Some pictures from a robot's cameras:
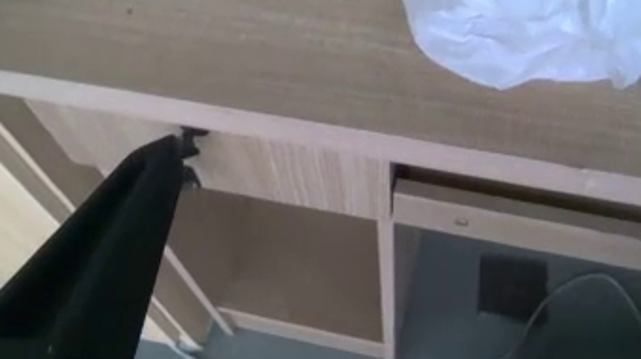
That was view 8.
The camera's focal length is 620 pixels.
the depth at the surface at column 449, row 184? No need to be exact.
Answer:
The depth is 436mm.
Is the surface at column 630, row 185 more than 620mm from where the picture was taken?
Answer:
No.
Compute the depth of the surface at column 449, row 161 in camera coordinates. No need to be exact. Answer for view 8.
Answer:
Roughly 354mm.
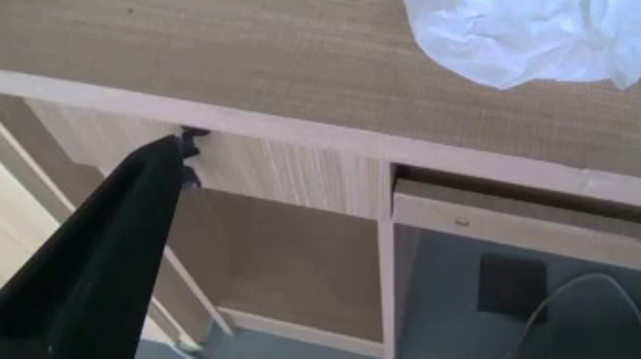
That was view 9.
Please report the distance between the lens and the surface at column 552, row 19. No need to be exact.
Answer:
Roughly 269mm.
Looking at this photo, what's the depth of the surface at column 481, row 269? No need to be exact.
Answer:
997mm or so.
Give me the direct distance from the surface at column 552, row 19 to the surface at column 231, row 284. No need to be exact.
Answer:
Close to 714mm.
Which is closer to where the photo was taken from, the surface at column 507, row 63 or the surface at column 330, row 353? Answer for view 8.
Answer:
The surface at column 507, row 63 is closest.
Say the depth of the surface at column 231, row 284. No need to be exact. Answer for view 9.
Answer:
I'd say 906mm.
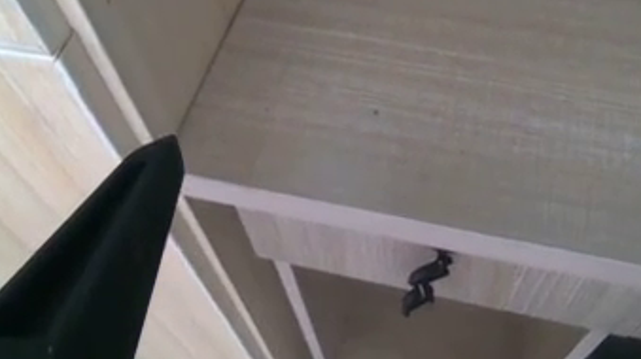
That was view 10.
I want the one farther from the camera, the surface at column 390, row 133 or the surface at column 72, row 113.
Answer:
That would be the surface at column 390, row 133.
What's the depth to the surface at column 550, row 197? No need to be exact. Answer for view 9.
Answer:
About 426mm.
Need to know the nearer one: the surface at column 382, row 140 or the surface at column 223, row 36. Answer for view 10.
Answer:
It looks like the surface at column 382, row 140 is nearer.
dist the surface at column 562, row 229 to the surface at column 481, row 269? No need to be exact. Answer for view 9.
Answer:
approx 588mm
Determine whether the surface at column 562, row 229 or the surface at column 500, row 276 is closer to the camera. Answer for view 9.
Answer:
The surface at column 562, row 229 is nearer.
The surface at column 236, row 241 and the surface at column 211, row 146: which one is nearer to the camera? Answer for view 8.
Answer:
The surface at column 211, row 146, it seems.
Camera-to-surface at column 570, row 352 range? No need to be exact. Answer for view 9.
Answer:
Close to 913mm.
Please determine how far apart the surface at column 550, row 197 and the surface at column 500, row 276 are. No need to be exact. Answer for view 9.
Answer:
Best guess: 595mm.
